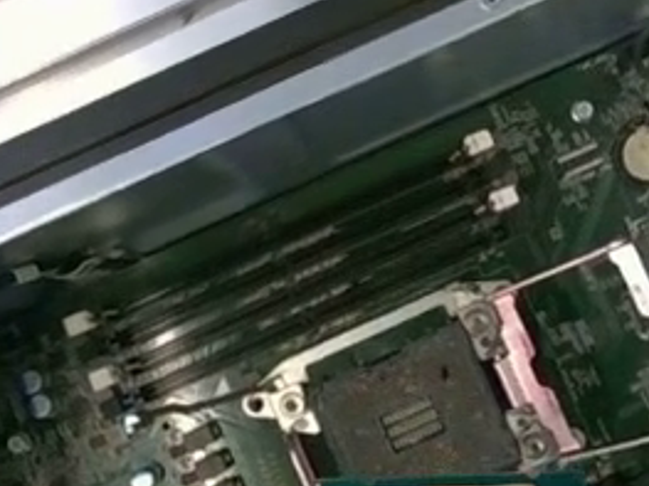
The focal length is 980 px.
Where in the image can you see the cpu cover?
(603,351)

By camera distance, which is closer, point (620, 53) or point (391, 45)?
point (391, 45)

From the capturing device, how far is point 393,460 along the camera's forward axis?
33.4 cm

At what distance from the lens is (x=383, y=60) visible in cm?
19.6

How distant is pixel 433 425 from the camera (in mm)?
334

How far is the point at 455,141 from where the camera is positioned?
339mm

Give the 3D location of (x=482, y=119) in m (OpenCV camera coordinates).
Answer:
(0.055, -0.043, 0.341)

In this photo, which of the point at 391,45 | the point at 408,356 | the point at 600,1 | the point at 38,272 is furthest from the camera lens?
the point at 408,356

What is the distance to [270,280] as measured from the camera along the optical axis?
0.344 m

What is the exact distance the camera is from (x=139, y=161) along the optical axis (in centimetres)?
19.9

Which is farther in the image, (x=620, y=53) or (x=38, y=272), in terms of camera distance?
(x=620, y=53)

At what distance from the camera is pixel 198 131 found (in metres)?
0.198

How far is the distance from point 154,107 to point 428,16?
0.190 ft

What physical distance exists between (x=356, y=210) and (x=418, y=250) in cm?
2.5

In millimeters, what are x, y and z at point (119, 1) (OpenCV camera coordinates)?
(-78, -93, 381)

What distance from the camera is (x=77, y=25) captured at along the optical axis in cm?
38.2

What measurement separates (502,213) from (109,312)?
13.9 centimetres

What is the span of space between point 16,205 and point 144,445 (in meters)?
0.164
